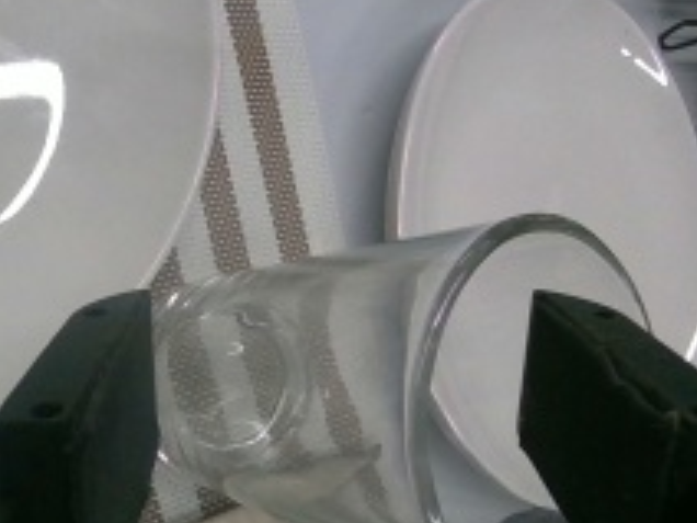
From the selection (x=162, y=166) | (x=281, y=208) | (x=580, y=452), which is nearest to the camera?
(x=580, y=452)

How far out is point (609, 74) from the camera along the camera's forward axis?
322 millimetres

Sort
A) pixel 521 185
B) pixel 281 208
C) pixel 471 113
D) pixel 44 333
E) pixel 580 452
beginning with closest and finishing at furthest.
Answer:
pixel 580 452
pixel 44 333
pixel 281 208
pixel 471 113
pixel 521 185

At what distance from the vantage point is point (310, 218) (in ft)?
0.747

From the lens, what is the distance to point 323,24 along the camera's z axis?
9.33 inches

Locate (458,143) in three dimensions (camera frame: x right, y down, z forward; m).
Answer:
(0.038, -0.041, 0.260)

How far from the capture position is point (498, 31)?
269mm

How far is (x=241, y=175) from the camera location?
21.1cm

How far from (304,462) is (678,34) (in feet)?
1.202

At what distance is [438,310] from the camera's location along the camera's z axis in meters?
0.102

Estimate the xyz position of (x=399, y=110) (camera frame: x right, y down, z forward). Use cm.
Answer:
(1.7, -5.3, 25.8)

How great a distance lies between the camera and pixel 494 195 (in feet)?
0.909

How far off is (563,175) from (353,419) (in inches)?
8.86

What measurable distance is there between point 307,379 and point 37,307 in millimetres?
74

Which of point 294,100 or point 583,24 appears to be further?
point 583,24

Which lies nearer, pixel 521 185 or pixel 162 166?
pixel 162 166

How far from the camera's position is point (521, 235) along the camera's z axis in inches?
3.95

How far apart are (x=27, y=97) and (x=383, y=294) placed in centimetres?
11.0

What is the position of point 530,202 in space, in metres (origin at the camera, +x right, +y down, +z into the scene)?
(0.071, -0.023, 0.292)

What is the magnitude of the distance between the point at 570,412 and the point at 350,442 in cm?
3.3

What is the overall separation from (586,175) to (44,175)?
23.0 cm

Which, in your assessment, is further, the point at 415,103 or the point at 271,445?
the point at 415,103

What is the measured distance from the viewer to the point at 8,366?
14.7 centimetres
